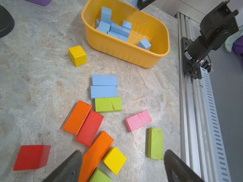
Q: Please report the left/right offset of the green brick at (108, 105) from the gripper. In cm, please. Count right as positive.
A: -3.5
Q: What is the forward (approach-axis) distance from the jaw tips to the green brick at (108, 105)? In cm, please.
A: 12.3
